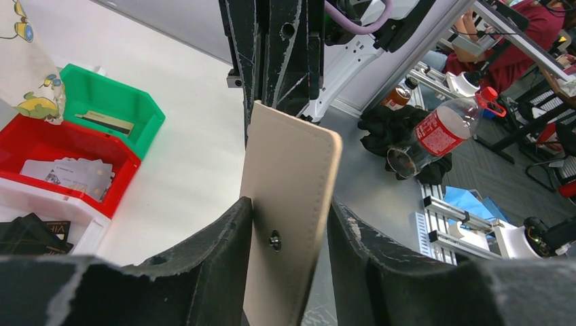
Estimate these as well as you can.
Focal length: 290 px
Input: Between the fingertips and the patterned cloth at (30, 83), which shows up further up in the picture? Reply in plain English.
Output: The patterned cloth at (30, 83) is further up in the picture.
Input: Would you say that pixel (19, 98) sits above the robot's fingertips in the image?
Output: Yes.
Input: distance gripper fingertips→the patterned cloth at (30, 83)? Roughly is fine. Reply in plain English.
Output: Estimated at 0.39 m.
